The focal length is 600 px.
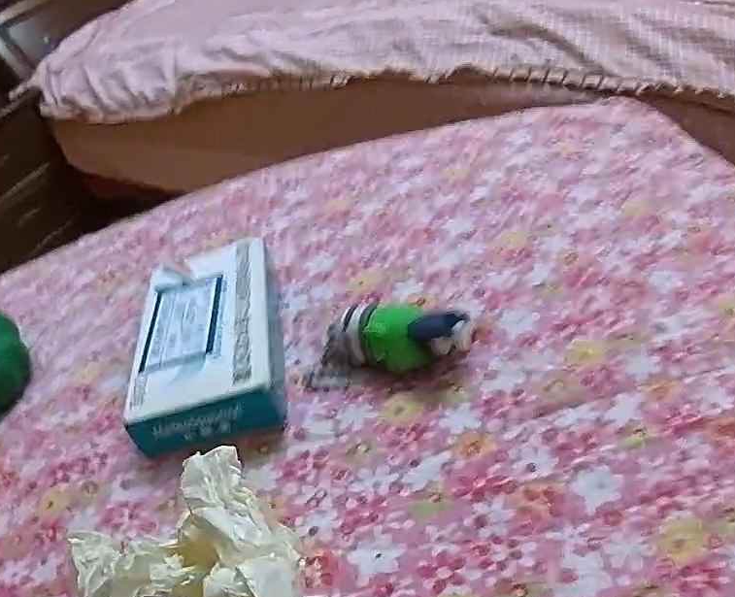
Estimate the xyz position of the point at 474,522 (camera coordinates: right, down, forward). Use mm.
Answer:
(28, 54, 142)

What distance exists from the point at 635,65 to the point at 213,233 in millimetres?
592

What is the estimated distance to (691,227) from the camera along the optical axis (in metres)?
0.222

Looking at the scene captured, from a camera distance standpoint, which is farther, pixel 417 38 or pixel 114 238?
pixel 417 38

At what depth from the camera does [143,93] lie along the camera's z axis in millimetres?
1227

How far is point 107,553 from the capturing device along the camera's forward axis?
0.113m

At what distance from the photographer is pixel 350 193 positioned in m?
0.296

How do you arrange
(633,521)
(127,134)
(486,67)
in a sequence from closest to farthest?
(633,521) < (486,67) < (127,134)

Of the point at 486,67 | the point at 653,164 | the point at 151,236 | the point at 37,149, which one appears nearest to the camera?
the point at 653,164

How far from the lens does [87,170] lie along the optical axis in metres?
1.571

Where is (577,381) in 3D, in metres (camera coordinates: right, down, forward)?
(0.063, 0.021, 0.170)

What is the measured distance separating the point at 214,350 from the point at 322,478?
56 millimetres

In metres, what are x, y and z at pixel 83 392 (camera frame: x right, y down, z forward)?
(-0.114, 0.035, 0.221)

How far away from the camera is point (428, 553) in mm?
137

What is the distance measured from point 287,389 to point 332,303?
0.045 m

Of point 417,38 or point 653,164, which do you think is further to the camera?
point 417,38

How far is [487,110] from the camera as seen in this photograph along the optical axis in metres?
0.760

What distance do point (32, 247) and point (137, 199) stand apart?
37.2 centimetres

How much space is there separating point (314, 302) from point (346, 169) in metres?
0.114

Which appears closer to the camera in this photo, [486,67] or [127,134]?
[486,67]

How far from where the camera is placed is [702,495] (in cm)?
13.3

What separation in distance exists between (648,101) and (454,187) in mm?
489

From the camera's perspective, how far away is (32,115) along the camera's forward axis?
4.906ft
